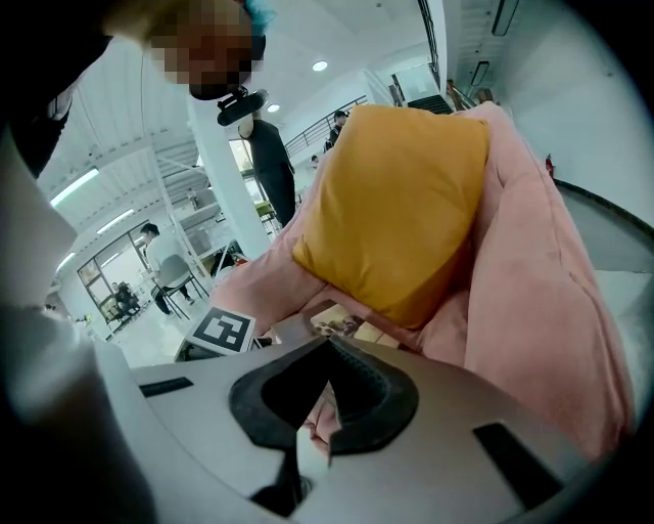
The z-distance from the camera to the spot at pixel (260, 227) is 144.3 centimetres.
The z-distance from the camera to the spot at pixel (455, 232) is 23.4 centimetres.
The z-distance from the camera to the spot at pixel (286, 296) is 36.3 centimetres.
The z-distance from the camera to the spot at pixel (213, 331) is 13.1 centimetres.
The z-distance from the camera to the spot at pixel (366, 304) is 34.4 centimetres.
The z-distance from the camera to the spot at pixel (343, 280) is 33.7 centimetres.
